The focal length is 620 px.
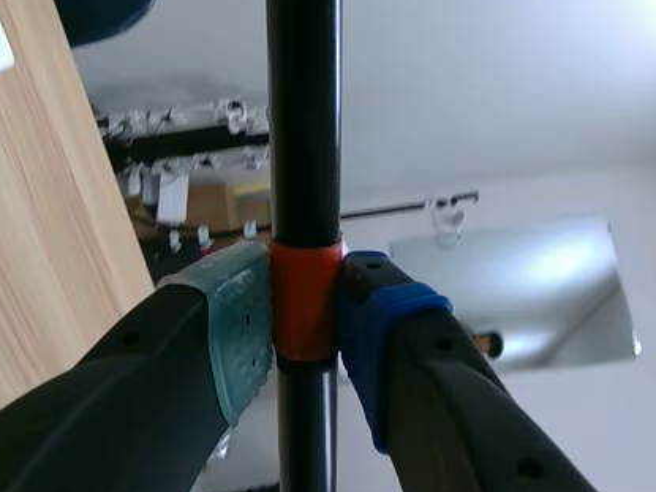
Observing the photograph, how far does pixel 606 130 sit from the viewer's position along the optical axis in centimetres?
231.9

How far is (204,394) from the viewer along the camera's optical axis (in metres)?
0.096

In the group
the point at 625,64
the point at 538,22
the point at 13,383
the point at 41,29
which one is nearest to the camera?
the point at 13,383

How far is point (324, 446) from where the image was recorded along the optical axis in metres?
0.127

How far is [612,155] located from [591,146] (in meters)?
0.151

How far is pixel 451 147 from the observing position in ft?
7.665

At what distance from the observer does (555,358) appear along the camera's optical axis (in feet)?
8.170

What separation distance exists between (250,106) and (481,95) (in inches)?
30.04

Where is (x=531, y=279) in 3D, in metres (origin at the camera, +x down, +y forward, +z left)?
(0.140, 2.566, -0.860)

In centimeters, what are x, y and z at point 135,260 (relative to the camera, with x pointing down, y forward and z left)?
(1.5, 66.0, 20.1)

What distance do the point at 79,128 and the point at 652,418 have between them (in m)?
2.438

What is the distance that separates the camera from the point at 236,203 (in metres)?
2.485

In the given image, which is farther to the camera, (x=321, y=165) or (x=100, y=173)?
(x=100, y=173)

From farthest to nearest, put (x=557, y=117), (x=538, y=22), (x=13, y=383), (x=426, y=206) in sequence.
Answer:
(x=426, y=206) > (x=557, y=117) > (x=538, y=22) > (x=13, y=383)

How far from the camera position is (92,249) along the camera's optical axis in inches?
22.63

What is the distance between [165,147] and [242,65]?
37.0 centimetres

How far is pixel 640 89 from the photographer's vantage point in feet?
6.837

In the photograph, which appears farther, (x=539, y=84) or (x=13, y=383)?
(x=539, y=84)

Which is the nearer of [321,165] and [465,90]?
[321,165]

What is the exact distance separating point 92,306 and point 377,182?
2.046 m

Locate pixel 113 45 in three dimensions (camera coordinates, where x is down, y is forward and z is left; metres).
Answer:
(-0.530, 1.667, 0.566)

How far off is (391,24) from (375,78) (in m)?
0.230

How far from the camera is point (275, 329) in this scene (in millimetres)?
116
